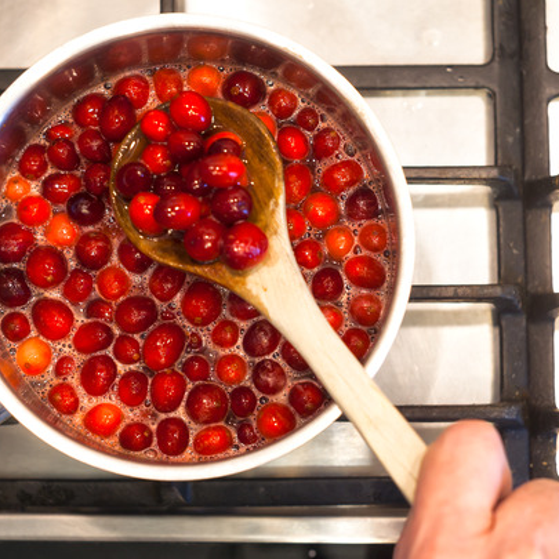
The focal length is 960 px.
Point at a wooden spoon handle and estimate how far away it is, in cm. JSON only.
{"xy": [340, 373], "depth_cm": 36.2}
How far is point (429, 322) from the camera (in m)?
0.484
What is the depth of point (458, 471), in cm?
32.4
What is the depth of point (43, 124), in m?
0.430
